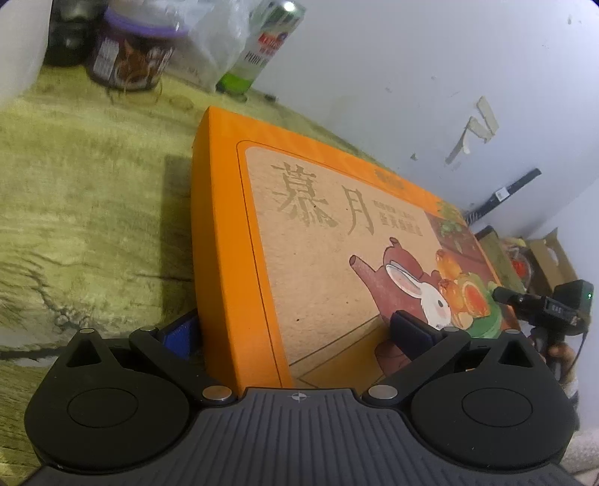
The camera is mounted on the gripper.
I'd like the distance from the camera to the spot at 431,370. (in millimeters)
68 millimeters

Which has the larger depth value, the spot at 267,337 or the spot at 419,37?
the spot at 419,37

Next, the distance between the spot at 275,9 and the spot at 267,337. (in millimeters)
386 millimeters

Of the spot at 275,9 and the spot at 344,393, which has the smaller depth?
the spot at 344,393

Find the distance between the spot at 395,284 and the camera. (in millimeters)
169 millimeters

